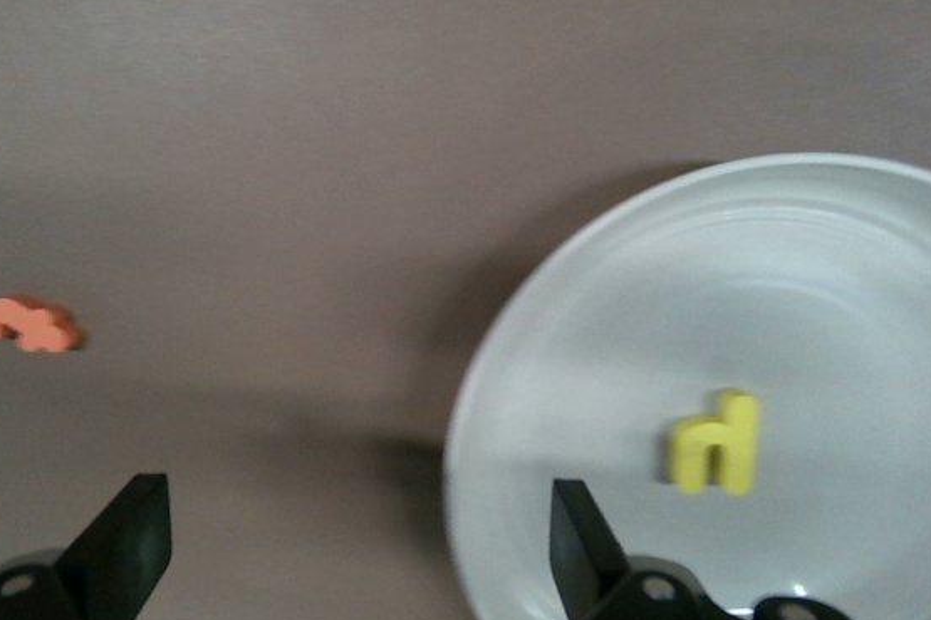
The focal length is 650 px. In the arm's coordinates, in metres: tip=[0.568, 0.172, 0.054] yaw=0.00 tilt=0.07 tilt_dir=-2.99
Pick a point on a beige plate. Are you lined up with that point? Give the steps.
Beige plate: pixel (876, 213)
Where the gripper would land: (388, 409)
Offset right in the image ≈ 0.146 m
Offset up in the image ≈ 0.067 m
Image right, in the arm's axes = (cos(yaw), sin(yaw)) = (cos(0.00), sin(0.00)) = (1.000, 0.000)
Image up, in the arm's axes = (-sin(yaw), cos(yaw)) = (0.000, 1.000)
Move = offset right · image right + offset up · image up = 0.146 · (1.000, 0.000) + 0.067 · (0.000, 1.000) = (0.146, 0.067) m
Target = tip + move = (0.568, 0.172) + (0.146, 0.067) = (0.714, 0.239) m
Distance to move = √(0.146² + 0.067²) = 0.161 m
Lined up (within 0.02 m)? 0.161 ≥ 0.02, so no
